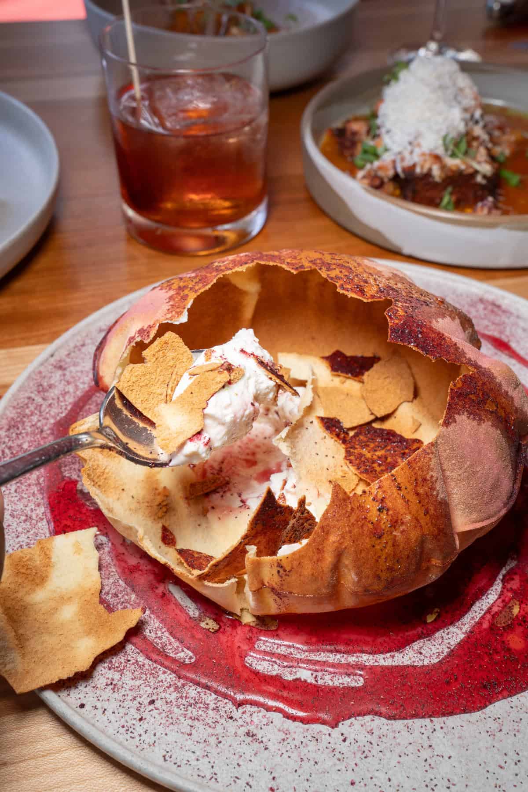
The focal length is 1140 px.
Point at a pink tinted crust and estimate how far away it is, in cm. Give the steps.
Pixel: (322, 262)
Edge pixels: (110, 328), (461, 313)
Size in pixels = √((461 − 110)² + (328 − 313)²) = 351 px
True size ≈ 13.4 cm
Distance from the camera = focal length × true size ÷ size in pixels = 1140 × 13.4 ÷ 351 = 43.5 cm
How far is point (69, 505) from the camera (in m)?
0.435
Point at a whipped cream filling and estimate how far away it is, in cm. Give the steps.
Pixel: (234, 400)
Edge pixels: (192, 463), (266, 351)
Size in pixels = √((266 − 192)² + (463 − 351)²) = 134 px
True size ≈ 4.8 cm
Distance from the camera = focal length × true size ÷ size in pixels = 1140 × 4.8 ÷ 134 = 40.8 cm
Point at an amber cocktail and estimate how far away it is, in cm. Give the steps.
Pixel: (190, 129)
Edge pixels: (183, 8), (197, 253)
Size in pixels = √((197 − 183)² + (253 − 8)²) = 245 px
True size ≈ 12.2 cm
Distance from the camera = focal length × true size ÷ size in pixels = 1140 × 12.2 ÷ 245 = 56.8 cm
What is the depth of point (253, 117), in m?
0.561
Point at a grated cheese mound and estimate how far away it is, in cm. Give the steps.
Pixel: (427, 109)
Edge pixels: (383, 158), (461, 71)
Size in pixels = √((461 − 383)² + (158 − 71)²) = 117 px
True size ≈ 6.6 cm
Distance from the camera = focal length × true size ÷ size in pixels = 1140 × 6.6 ÷ 117 = 64.3 cm
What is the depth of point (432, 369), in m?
0.462
